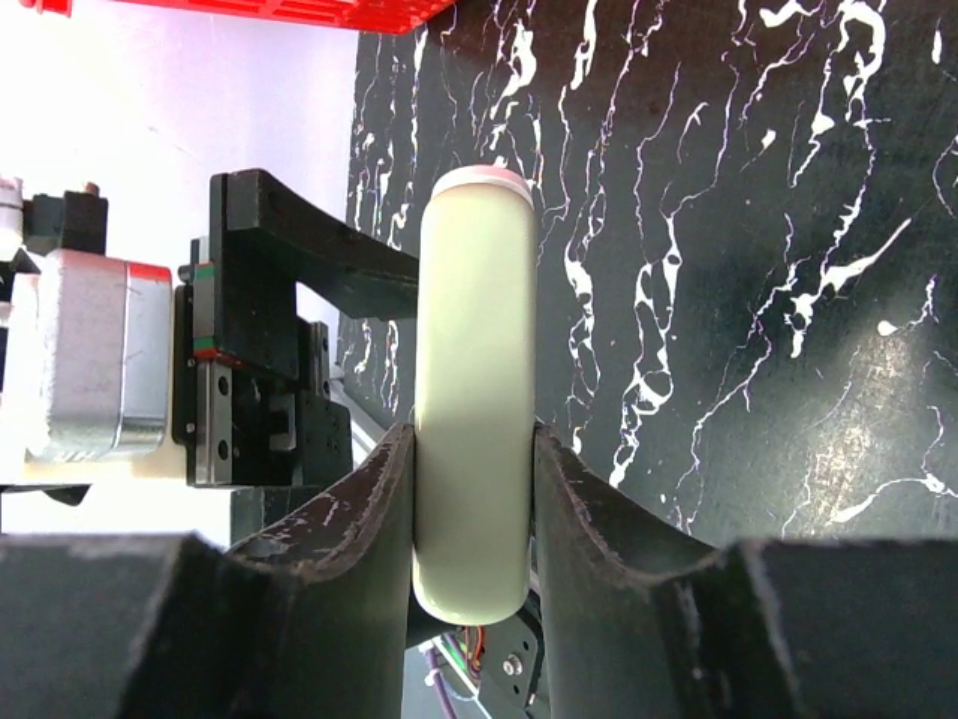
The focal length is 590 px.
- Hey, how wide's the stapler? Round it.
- ~1 inch
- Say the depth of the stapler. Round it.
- ~5 inches
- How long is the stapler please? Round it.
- ~4 inches
